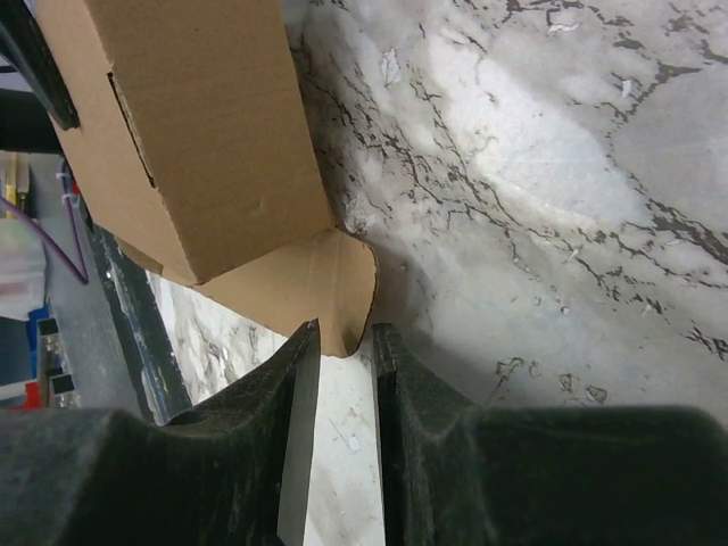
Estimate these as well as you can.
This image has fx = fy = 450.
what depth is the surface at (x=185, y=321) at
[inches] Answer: Approx. 12.2 inches
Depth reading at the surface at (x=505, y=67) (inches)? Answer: Approx. 4.5 inches
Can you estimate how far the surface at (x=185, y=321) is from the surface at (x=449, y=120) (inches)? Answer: Approx. 9.7 inches
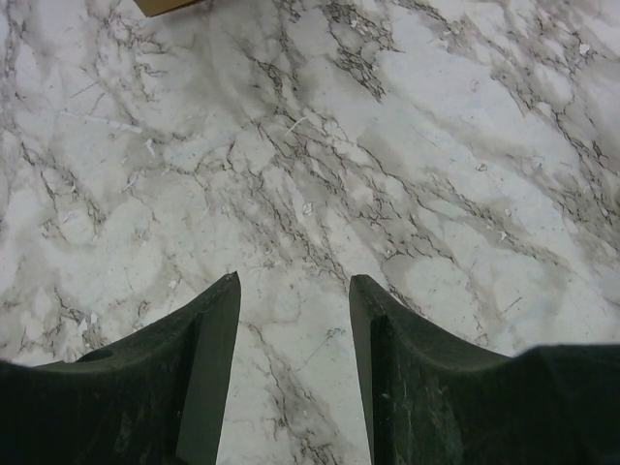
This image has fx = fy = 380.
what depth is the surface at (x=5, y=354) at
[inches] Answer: Approx. 11.7 inches
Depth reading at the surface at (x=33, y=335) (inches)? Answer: Approx. 11.8 inches
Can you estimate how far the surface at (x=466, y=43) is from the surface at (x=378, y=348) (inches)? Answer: Approx. 13.6 inches
